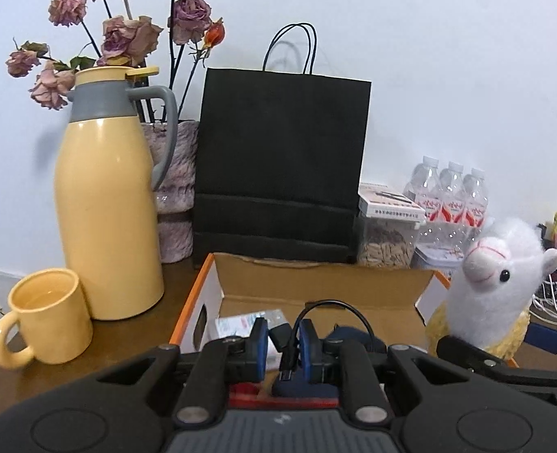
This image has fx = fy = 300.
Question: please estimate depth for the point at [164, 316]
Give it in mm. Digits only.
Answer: 368

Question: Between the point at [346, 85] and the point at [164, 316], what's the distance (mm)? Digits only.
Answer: 413

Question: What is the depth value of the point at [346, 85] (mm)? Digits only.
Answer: 406

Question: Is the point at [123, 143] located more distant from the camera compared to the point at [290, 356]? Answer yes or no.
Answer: Yes

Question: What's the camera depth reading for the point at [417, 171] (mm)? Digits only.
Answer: 554

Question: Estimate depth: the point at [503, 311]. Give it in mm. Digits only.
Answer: 123

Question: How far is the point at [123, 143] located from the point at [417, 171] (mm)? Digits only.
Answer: 515

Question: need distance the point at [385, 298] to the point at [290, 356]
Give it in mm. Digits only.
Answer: 337

